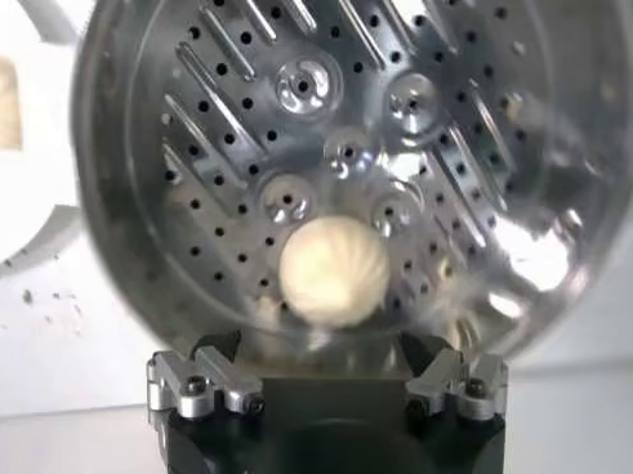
At which pixel can you see a baozi, and how far away, in metres? (333, 267), 0.26 m
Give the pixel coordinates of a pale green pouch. I can't see the pale green pouch here.
What depth does the camera see the spot at (228, 180) at? Round it. The spot at (228, 180) sits about 0.28 m away.
